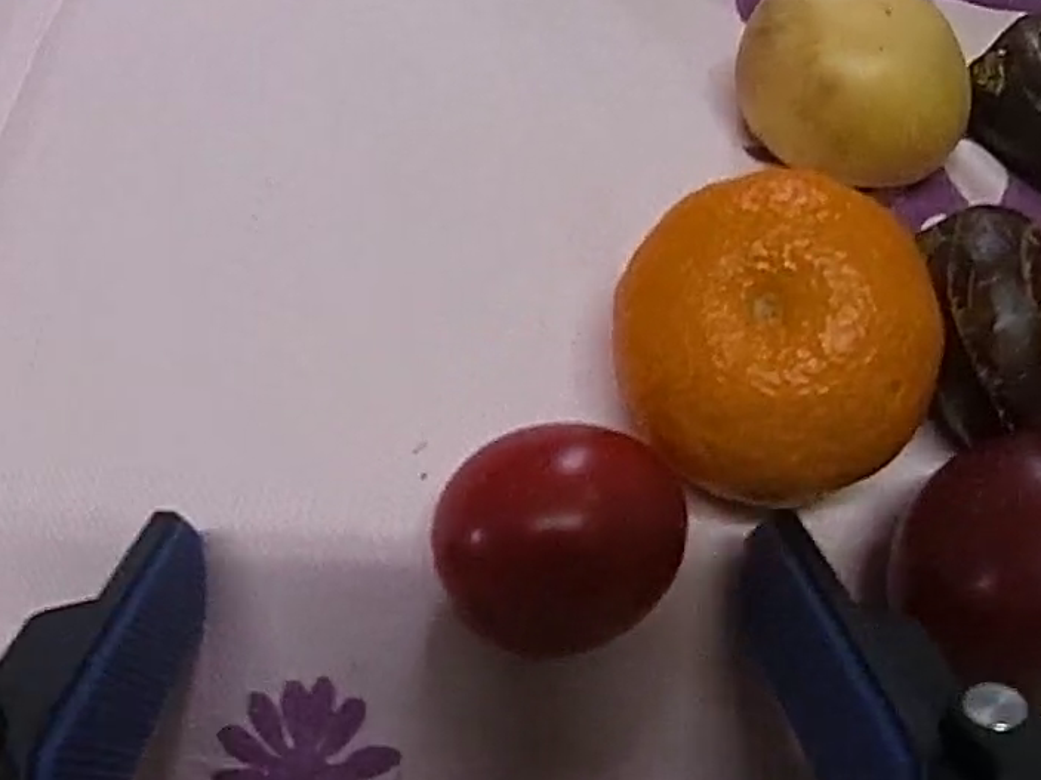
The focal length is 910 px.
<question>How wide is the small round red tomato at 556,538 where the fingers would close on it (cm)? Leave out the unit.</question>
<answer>3.2</answer>
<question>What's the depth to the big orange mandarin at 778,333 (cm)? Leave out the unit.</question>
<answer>10.7</answer>
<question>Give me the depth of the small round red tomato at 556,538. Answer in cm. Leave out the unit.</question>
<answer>10.3</answer>
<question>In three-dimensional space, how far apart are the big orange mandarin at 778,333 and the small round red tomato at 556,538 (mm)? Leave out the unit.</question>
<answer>36</answer>
